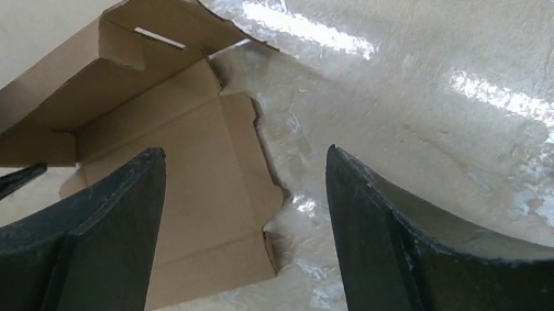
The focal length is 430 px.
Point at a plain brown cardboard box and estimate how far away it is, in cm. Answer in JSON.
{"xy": [118, 91], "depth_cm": 25.8}
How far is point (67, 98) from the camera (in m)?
0.234
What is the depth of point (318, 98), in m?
0.227
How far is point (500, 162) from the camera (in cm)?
18.5
